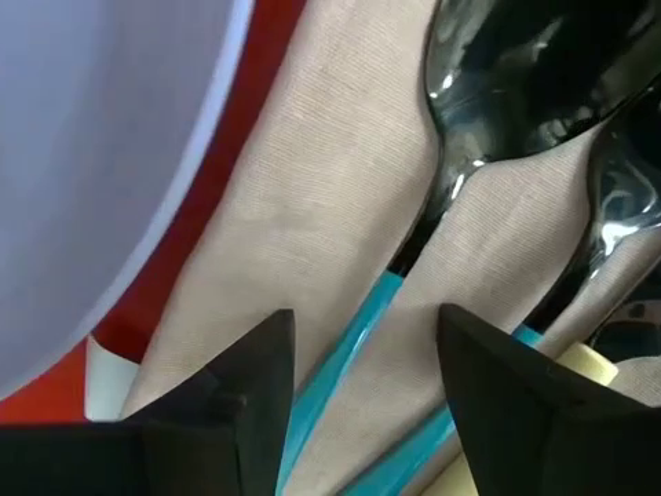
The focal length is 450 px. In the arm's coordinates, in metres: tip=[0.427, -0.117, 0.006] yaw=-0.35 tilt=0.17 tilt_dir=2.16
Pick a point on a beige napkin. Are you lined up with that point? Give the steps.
Beige napkin: at (285, 234)
Going straight down, the gripper lands at: (366, 324)
Error right in the image ≈ -0.017 m
Error up in the image ≈ 0.024 m
Image right, in the arm's axes = (cos(yaw), sin(yaw)) = (cos(-0.35), sin(-0.35)) = (0.939, -0.343)
Image up, in the arm's axes = (-sin(yaw), cos(yaw)) = (0.343, 0.939)
Move = error right × image right + error up × image up = -0.017 × (0.939, -0.343) + 0.024 × (0.343, 0.939) = (-0.008, 0.028) m
New position = tip + move = (0.427, -0.117) + (-0.008, 0.028) = (0.419, -0.089) m
Length of the move = √((-0.008)² + 0.028²) = 0.029 m
Lined up (within 0.02 m)? 0.029 ≥ 0.02, so no
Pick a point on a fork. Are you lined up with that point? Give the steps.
Fork: at (658, 124)
Going straight down, the gripper lands at: (366, 324)
Error right in the image ≈ 0.055 m
Error up in the image ≈ 0.048 m
Image right, in the arm's axes = (cos(yaw), sin(yaw)) = (cos(-0.35), sin(-0.35)) = (0.939, -0.343)
Image up, in the arm's axes = (-sin(yaw), cos(yaw)) = (0.343, 0.939)
Move = error right × image right + error up × image up = 0.055 × (0.939, -0.343) + 0.048 × (0.343, 0.939) = (0.068, 0.026) m
New position = tip + move = (0.427, -0.117) + (0.068, 0.026) = (0.495, -0.091) m
Length of the move = √(0.068² + 0.026²) = 0.073 m
Lined up (within 0.02 m)? 0.073 ≥ 0.02, so no
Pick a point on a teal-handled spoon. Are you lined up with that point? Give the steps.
Teal-handled spoon: at (479, 83)
Going straight down, the gripper lands at: (366, 324)
Error right in the image ≈ 0.020 m
Error up in the image ≈ 0.055 m
Image right, in the arm's axes = (cos(yaw), sin(yaw)) = (cos(-0.35), sin(-0.35)) = (0.939, -0.343)
Image up, in the arm's axes = (-sin(yaw), cos(yaw)) = (0.343, 0.939)
Move = error right × image right + error up × image up = 0.020 × (0.939, -0.343) + 0.055 × (0.343, 0.939) = (0.038, 0.045) m
New position = tip + move = (0.427, -0.117) + (0.038, 0.045) = (0.465, -0.072) m
Length of the move = √(0.038² + 0.045²) = 0.059 m
Lined up (within 0.02 m)? 0.059 ≥ 0.02, so no
